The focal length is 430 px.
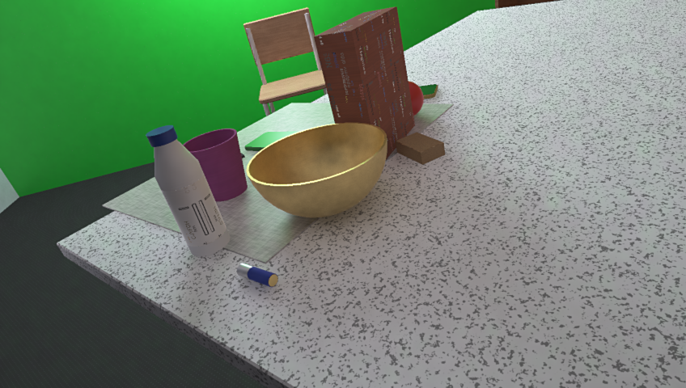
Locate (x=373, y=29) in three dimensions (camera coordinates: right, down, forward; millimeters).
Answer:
(42, -226, 593)

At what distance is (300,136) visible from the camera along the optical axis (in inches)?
24.46

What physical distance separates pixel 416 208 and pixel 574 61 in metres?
0.582

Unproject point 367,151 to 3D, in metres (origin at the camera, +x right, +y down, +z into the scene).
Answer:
(0.034, -0.058, 0.595)

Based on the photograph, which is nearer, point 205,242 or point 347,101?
point 205,242

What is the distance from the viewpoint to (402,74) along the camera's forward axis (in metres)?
0.688

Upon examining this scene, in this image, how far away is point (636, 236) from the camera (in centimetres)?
39.4

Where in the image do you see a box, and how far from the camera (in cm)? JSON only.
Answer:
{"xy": [368, 73], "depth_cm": 58.7}

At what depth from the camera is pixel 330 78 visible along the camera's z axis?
592 millimetres

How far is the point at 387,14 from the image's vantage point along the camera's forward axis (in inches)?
24.74

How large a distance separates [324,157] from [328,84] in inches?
4.04

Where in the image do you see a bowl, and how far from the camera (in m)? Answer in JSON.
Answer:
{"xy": [319, 162], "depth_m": 0.628}

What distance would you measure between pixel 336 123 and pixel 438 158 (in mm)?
154

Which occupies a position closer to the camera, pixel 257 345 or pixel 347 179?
pixel 257 345

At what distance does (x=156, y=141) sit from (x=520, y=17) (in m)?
1.269

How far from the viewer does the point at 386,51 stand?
63.2 centimetres

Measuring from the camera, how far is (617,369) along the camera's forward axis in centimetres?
28.8

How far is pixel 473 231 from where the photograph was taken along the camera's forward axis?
1.490 ft

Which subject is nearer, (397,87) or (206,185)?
(206,185)

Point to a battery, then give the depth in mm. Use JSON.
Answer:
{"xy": [257, 275], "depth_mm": 450}
